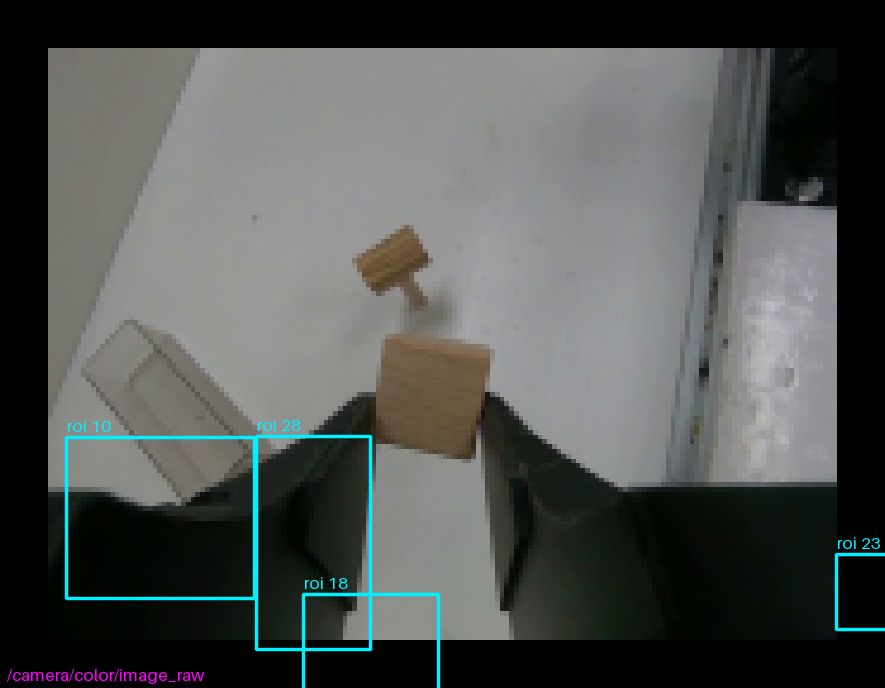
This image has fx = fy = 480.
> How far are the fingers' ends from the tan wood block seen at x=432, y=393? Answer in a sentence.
The distance separating the tan wood block seen at x=432, y=393 from the fingertips is 1.7 centimetres.
